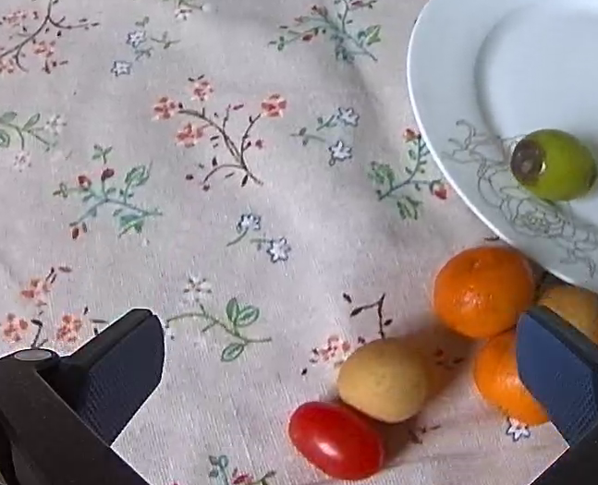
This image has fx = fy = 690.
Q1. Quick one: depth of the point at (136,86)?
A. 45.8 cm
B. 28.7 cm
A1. B. 28.7 cm

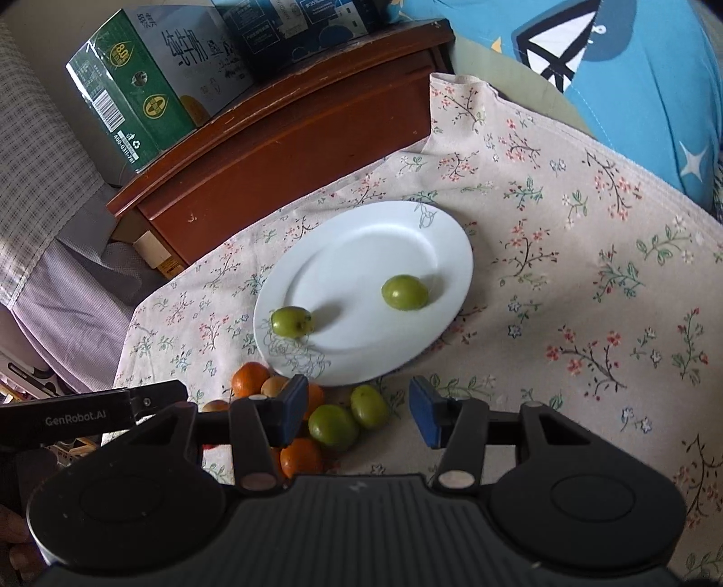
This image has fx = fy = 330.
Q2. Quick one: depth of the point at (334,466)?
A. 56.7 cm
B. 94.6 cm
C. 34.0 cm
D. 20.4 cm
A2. D. 20.4 cm

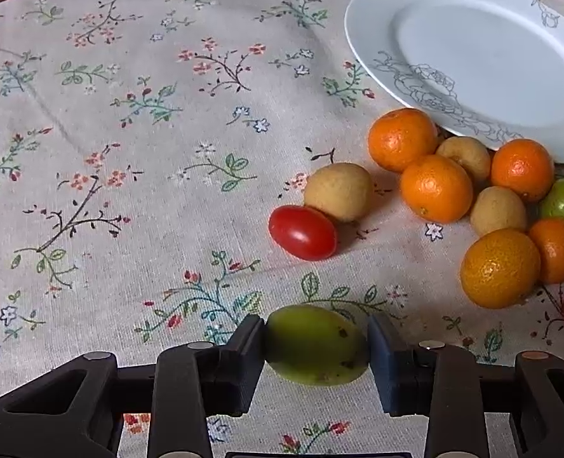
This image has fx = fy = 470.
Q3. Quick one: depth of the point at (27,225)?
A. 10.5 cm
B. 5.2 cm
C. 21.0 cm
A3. C. 21.0 cm

